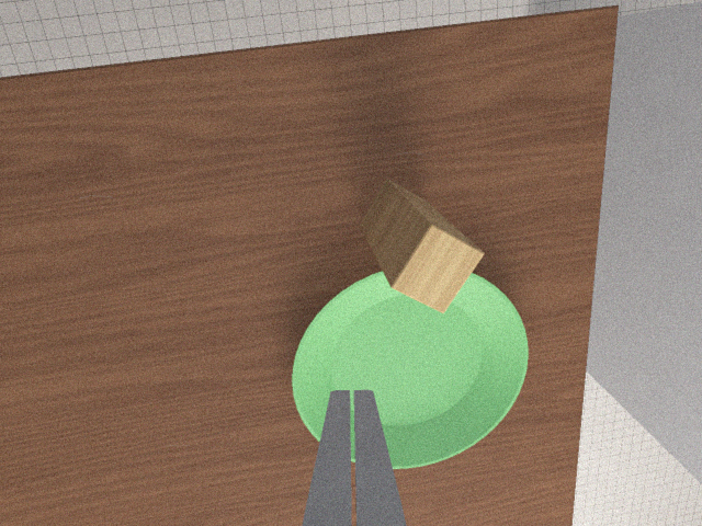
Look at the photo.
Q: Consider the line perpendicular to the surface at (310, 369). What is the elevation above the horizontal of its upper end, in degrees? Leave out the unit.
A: 59
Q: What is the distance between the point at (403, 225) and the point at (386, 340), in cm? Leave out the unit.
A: 16
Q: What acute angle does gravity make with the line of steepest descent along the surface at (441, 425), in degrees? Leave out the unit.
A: 61
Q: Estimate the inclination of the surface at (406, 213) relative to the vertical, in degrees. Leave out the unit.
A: 0
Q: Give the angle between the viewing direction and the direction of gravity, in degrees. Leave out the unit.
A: 23
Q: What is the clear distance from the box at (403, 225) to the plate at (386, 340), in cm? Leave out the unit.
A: 1
